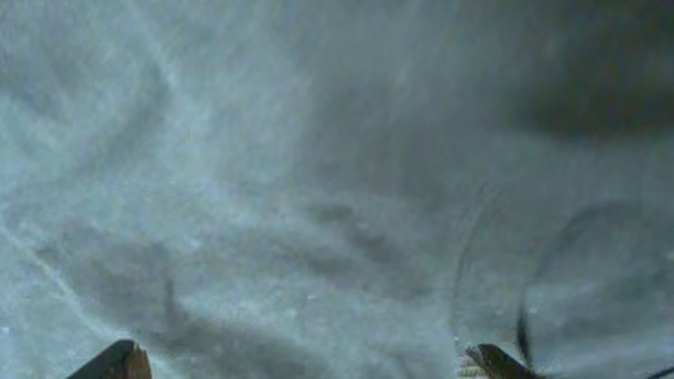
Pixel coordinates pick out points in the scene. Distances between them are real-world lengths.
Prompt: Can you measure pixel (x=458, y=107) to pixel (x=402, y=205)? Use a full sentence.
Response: The segment joining pixel (x=458, y=107) and pixel (x=402, y=205) has a length of 1.4 in.

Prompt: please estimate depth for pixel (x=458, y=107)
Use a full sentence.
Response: The range from the camera to pixel (x=458, y=107) is 6.2 in.

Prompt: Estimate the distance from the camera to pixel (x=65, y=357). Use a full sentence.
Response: The distance from the camera to pixel (x=65, y=357) is 10.6 in.

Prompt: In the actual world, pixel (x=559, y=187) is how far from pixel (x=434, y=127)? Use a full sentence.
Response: The direct distance between pixel (x=559, y=187) and pixel (x=434, y=127) works out to 1.4 in.

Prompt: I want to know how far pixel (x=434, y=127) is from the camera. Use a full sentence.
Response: The estimated depth of pixel (x=434, y=127) from the camera is 6.3 in.

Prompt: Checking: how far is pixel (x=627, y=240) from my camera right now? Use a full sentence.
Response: The estimated depth of pixel (x=627, y=240) from the camera is 6.4 in.

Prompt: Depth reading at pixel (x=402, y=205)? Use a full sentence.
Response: From the viewpoint of this photo, pixel (x=402, y=205) is 6.9 in away.

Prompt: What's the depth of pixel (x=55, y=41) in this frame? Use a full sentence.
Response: Relative to the camera, pixel (x=55, y=41) sits at a depth of 7.2 in.

